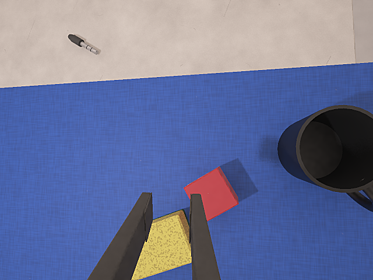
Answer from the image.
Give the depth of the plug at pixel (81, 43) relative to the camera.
34.7 cm.
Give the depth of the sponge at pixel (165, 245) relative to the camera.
28.2 cm.
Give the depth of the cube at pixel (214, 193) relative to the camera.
26.5 cm.
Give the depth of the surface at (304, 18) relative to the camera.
30.1 cm.
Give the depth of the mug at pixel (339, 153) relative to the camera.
28.1 cm.
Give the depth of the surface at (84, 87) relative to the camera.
35.2 cm.
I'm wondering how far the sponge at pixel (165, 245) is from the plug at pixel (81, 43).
29.6 cm.
